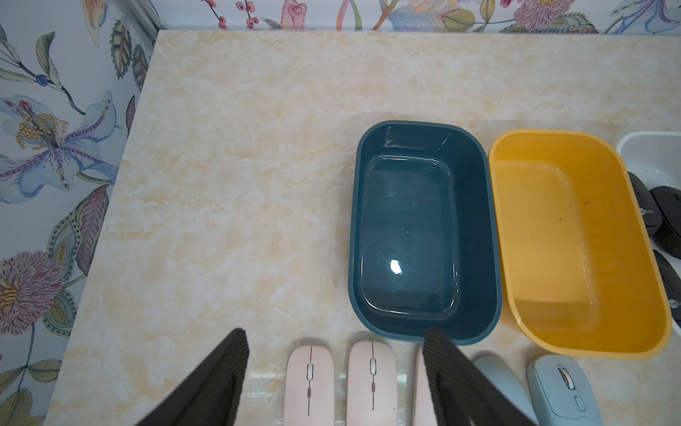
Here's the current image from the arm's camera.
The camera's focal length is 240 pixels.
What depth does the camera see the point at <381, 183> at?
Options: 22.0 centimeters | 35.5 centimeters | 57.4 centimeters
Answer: 35.5 centimeters
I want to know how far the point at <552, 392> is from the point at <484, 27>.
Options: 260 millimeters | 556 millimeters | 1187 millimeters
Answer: 556 millimeters
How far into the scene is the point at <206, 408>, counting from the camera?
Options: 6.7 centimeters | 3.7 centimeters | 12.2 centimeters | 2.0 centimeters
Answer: 6.7 centimeters
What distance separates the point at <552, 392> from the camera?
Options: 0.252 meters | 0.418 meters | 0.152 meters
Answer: 0.252 meters
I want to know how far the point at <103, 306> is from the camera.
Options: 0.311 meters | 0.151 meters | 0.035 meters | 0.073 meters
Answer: 0.311 meters
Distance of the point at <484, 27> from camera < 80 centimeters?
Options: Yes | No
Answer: Yes
